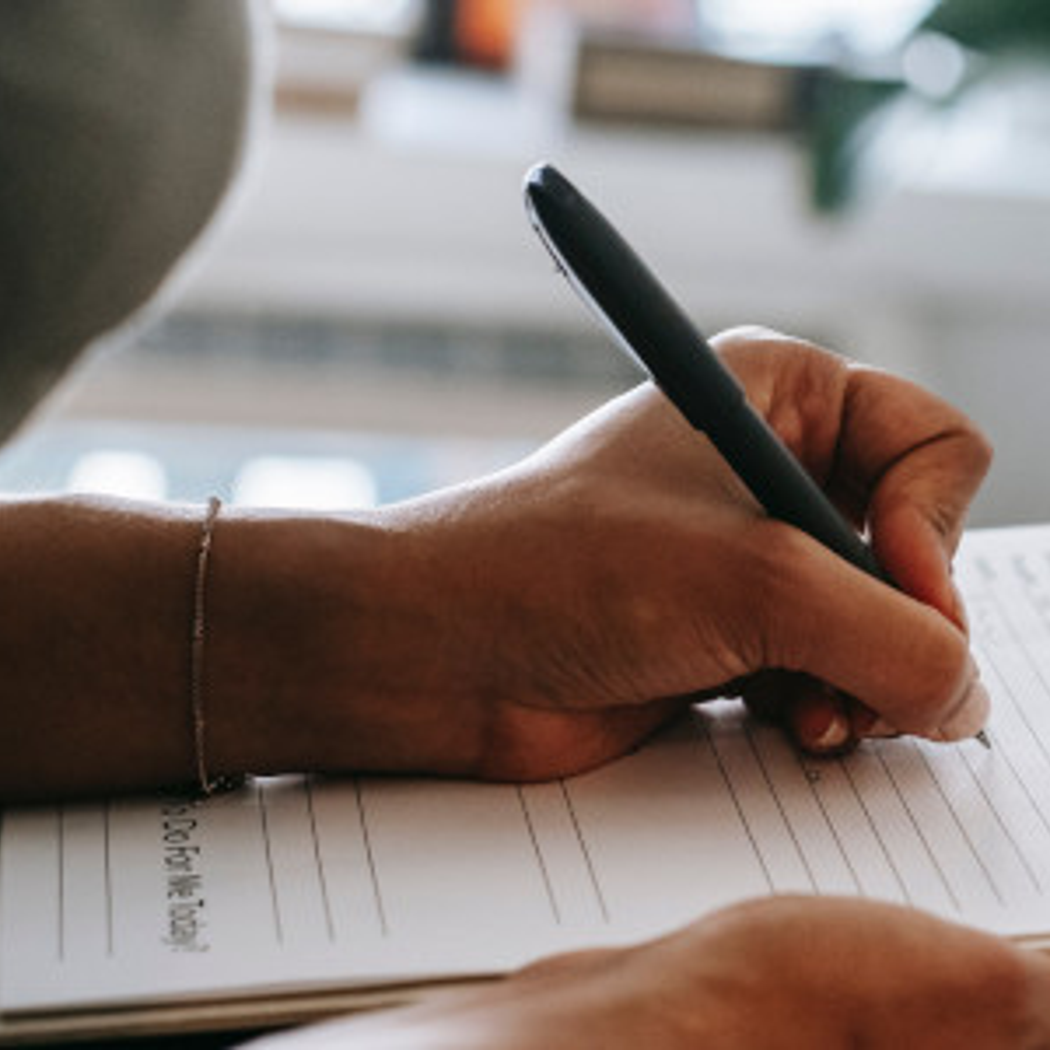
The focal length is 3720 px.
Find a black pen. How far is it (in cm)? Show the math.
Pixel: (680, 362)
Endpoints: (530, 169), (880, 579)
Size in the image = sqrt((880 - 530)^2 + (579 - 169)^2) = 539 px
Actual size: about 10.6 cm
Distance = focal length * actual size / size in the image = 3720 * 10.6 / 539 = 73.2 cm
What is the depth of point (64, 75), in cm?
59.3
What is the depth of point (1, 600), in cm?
74.9
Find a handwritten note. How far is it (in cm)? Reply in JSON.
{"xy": [736, 813], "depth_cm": 74.2}
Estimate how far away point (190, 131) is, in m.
0.613
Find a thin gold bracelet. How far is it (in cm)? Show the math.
Pixel: (197, 666)
Endpoints: (204, 796), (211, 498)
Size in the image = sqrt((211 - 204)^2 + (796 - 498)^2) = 298 px
Actual size: about 6.0 cm
Distance = focal length * actual size / size in the image = 3720 * 6.0 / 298 = 74.9 cm
